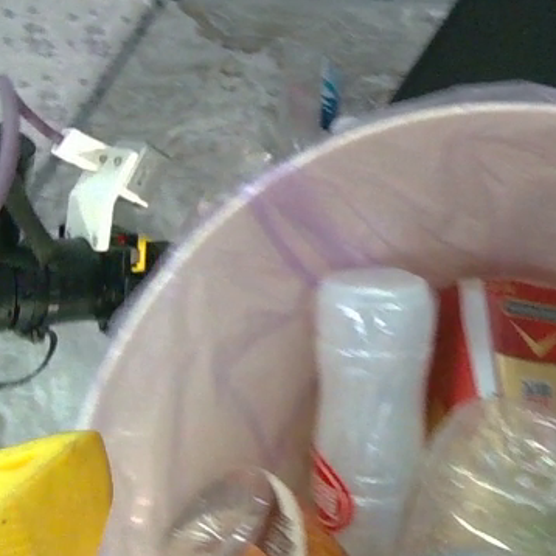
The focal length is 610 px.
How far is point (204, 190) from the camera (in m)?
0.676
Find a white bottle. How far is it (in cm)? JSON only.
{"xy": [376, 312], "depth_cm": 25.9}
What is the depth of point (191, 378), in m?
0.238
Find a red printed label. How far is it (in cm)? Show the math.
Position in the image: (334, 505)
Opposite edges: (322, 457), (341, 530)
Size in pixels = sqrt((341 - 322)**2 + (530 - 457)**2) = 75 px
Physical size ~ 3.2 cm
Depth = focal length * physical size / size in pixels = 610 * 3.2 / 75 = 26.0 cm
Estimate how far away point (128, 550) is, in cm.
22.3
